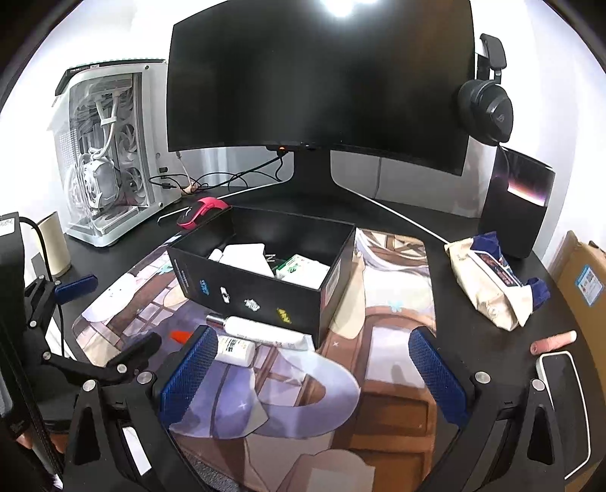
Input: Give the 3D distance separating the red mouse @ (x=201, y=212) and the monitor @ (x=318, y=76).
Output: 31.9 cm
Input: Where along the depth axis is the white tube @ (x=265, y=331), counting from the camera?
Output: 19.5 cm
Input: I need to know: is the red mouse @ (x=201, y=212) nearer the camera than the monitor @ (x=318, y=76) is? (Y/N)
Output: N
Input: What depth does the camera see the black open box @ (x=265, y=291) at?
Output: 18.2 cm
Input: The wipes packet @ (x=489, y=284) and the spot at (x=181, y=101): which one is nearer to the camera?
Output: the wipes packet @ (x=489, y=284)
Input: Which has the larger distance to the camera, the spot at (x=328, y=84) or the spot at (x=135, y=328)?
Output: the spot at (x=328, y=84)
